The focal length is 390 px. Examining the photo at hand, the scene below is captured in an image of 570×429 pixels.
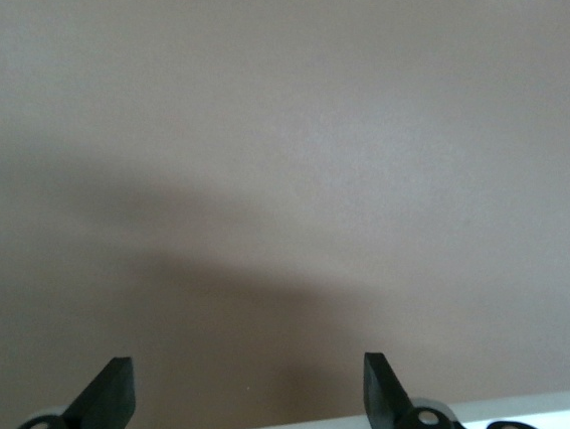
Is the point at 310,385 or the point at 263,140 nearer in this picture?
the point at 263,140

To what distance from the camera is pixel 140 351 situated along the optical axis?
33.2 centimetres

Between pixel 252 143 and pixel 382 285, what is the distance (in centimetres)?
16.9

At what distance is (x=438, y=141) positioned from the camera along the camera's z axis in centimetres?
34.0

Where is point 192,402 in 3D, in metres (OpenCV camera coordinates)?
(-0.082, 0.167, 0.342)

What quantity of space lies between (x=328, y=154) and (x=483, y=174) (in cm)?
14.1

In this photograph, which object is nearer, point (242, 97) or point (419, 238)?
point (242, 97)

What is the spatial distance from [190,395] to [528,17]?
1.440ft

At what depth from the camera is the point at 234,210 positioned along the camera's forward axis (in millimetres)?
327

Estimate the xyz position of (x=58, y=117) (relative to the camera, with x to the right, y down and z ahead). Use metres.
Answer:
(-0.179, -0.077, 0.302)

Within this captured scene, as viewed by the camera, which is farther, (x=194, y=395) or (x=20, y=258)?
(x=194, y=395)

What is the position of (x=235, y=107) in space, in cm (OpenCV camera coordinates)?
(-4.0, -8.7, 31.8)

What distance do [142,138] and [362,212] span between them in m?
0.194

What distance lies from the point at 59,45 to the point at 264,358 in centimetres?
30.6

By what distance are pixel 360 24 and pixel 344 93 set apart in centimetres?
5.7

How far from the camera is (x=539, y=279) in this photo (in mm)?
364

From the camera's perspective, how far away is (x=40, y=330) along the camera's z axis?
32.0 centimetres

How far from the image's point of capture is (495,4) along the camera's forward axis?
1.087ft

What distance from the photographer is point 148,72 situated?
1.005 ft

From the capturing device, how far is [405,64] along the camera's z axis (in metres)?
0.329

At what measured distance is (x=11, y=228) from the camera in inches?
12.12
